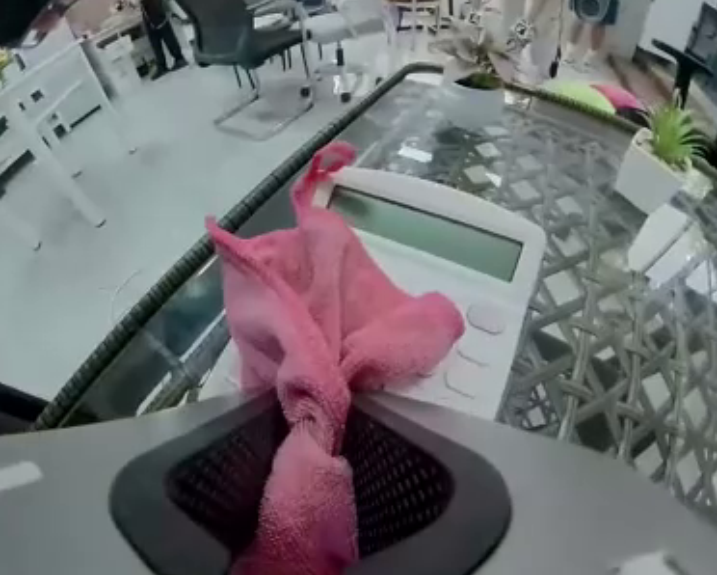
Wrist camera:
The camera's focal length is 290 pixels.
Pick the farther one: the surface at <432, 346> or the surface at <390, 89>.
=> the surface at <390, 89>
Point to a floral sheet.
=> not visible
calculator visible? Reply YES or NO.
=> YES
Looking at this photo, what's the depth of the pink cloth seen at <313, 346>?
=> 10.0 centimetres
